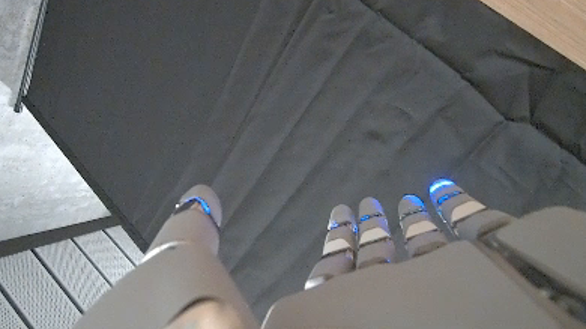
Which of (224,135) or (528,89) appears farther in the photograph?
(224,135)

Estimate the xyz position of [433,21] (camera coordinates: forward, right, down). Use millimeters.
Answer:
(584, 238, -222)

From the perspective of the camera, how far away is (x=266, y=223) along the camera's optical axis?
76.0cm

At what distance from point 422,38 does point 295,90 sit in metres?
0.253

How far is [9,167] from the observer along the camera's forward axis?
4.065ft

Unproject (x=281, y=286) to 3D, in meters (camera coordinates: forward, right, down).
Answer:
(0.753, -0.027, 0.258)

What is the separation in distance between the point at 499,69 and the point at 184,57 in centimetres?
65.1

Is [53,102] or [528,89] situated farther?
[53,102]

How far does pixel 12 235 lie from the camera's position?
1449 mm

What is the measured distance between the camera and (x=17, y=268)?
137.7 centimetres

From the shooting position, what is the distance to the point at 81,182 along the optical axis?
5.283 feet

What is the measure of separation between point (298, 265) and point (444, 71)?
1.503 ft

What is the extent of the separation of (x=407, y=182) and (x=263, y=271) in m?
0.373

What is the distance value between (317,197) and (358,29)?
314 millimetres

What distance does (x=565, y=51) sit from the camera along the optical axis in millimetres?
443

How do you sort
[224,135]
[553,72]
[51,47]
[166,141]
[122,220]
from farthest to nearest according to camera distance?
[51,47], [122,220], [166,141], [224,135], [553,72]

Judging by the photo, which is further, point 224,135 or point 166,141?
point 166,141

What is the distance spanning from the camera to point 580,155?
527mm

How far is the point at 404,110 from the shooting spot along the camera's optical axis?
0.621 m

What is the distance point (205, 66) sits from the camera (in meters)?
0.779

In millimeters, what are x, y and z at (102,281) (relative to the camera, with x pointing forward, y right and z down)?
(1592, -938, 533)

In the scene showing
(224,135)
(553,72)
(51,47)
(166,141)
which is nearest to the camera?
(553,72)

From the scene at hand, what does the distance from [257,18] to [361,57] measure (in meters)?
0.234
